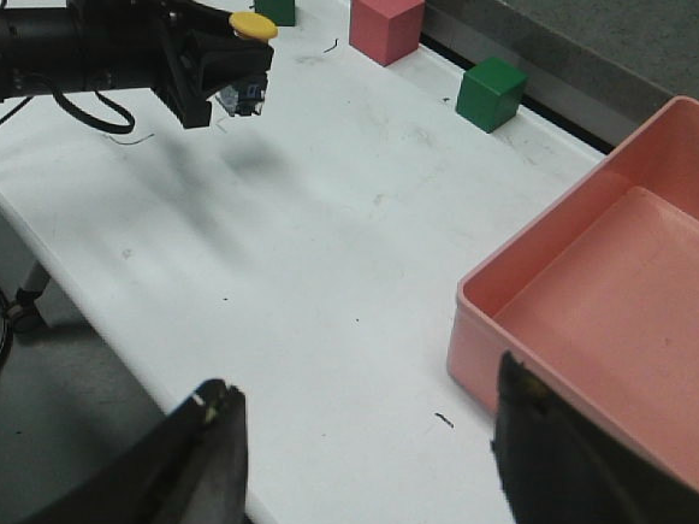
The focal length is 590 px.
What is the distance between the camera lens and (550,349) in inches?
18.21

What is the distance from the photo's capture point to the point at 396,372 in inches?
17.69

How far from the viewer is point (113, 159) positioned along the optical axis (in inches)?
22.16

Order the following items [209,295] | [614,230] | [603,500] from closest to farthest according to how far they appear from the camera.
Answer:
1. [603,500]
2. [209,295]
3. [614,230]

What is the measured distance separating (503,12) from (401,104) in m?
0.136

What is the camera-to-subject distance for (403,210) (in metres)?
0.551

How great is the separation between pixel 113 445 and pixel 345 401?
89.1cm

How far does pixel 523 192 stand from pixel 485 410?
23.3 cm

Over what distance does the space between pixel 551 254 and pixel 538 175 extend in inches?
4.75

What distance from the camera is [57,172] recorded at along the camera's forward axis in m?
0.548

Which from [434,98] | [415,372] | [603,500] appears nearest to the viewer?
[603,500]

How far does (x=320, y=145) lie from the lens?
596 mm

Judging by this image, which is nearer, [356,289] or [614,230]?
[356,289]

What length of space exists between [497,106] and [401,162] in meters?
0.112

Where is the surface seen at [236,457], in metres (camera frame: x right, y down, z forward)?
(-0.020, 0.035, 0.108)

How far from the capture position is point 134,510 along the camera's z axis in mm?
71

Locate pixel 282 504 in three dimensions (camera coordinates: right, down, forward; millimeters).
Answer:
(-44, 157, 389)

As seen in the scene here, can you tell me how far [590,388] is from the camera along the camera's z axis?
446mm

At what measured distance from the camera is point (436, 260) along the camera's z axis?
517 millimetres

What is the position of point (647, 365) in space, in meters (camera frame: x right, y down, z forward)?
(0.231, 0.080, 0.460)

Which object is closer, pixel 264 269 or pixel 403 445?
pixel 403 445

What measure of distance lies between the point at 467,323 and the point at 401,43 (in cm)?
41.1

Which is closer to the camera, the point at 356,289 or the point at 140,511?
the point at 140,511
